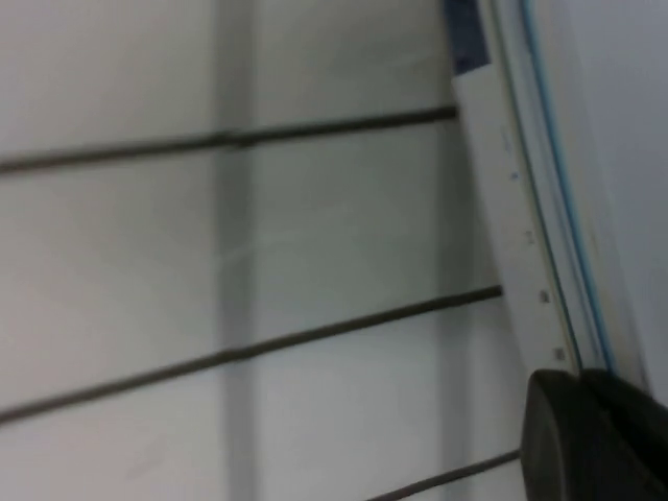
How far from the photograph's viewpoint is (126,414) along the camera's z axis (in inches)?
5.92

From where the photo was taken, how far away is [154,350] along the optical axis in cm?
15.2

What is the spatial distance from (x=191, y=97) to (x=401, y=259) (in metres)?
0.07

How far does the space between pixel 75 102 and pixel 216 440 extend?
87mm

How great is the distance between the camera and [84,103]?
0.14 metres

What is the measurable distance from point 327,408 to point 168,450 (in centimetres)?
4.1

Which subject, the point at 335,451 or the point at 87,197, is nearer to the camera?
the point at 87,197

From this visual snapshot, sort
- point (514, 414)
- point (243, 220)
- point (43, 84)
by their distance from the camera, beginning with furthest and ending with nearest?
1. point (514, 414)
2. point (243, 220)
3. point (43, 84)

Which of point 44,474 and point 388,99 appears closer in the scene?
point 44,474

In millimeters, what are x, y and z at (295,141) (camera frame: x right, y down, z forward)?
(-9, -30, 163)

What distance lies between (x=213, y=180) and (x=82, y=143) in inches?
1.18

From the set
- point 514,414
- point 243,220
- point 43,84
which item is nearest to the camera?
point 43,84

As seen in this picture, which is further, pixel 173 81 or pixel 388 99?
pixel 388 99

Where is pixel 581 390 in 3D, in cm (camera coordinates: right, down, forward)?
(4.0, 2.1, 10.1)

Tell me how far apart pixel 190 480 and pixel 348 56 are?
0.11 metres

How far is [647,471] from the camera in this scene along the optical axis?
79 mm

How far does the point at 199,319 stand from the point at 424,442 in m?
0.07

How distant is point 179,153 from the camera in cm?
15.2

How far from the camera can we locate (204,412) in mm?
156

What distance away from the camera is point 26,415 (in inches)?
5.77

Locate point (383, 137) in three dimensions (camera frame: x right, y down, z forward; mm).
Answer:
(14, -33, 171)

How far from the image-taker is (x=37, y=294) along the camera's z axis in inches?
5.59

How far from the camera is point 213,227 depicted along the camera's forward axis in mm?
154
